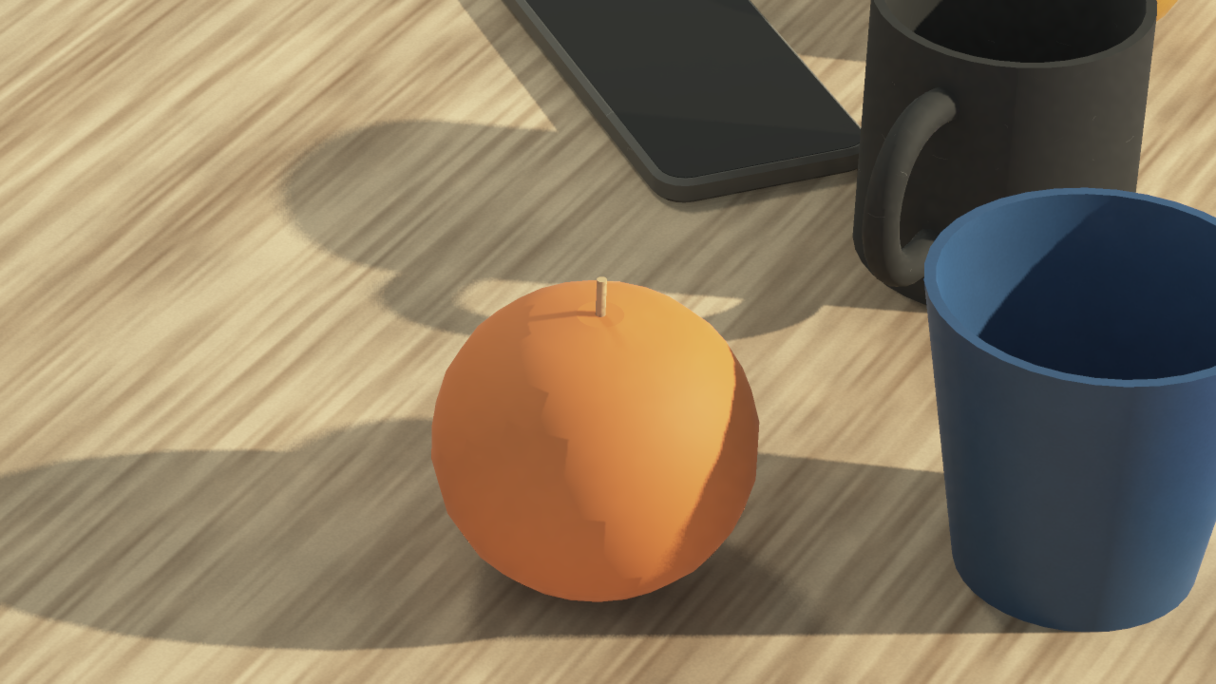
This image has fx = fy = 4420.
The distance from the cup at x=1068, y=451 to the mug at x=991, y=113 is 151mm.
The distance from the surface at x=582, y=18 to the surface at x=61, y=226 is 185mm.
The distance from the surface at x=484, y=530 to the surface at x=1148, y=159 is 304mm.
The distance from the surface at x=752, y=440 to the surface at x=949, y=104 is 140mm.
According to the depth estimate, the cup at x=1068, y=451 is 1066mm from the camera.
